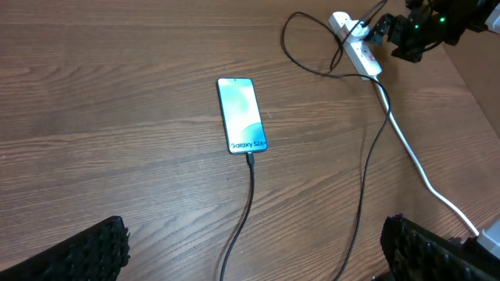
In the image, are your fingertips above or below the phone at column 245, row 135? below
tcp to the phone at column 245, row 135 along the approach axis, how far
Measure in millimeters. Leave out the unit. 362
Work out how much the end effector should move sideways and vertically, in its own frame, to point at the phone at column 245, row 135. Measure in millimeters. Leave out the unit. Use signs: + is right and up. (-9, -128)
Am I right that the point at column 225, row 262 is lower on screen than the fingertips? yes
